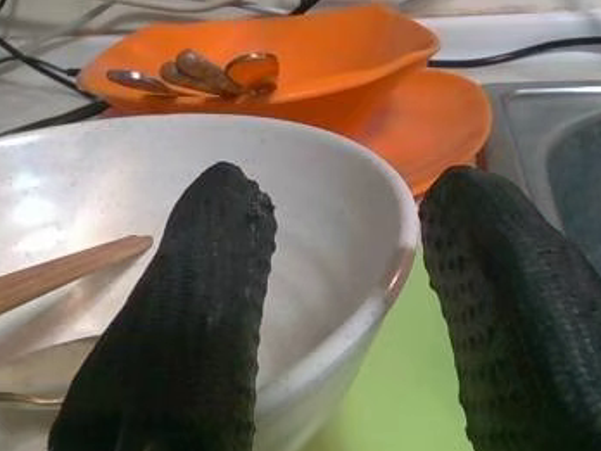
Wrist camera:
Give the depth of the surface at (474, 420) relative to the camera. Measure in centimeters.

Roughly 8.3cm from the viewpoint.

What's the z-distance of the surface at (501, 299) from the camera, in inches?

2.8in from the camera.

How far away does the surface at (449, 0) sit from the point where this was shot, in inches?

It's about 20.6in away.

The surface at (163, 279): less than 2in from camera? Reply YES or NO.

NO

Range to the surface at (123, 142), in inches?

That's 9.5in.

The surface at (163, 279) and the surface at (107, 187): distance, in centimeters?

It comes to 17.3cm.

